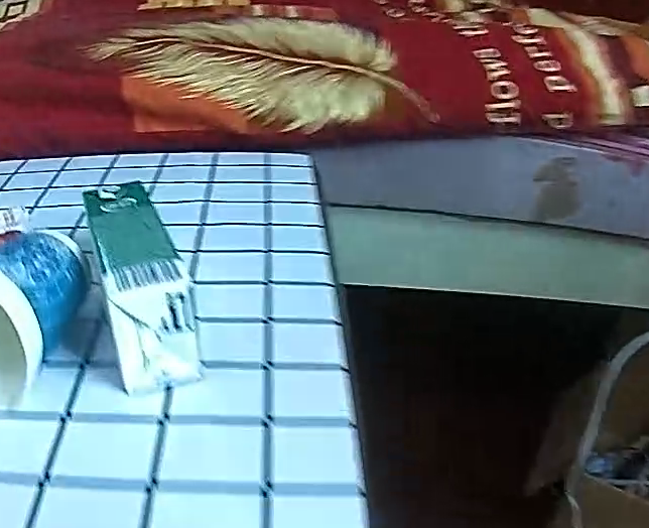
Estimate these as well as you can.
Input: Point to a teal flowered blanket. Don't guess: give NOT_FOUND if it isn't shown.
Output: NOT_FOUND
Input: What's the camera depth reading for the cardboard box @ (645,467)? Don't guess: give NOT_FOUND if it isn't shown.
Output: 31.0 inches.
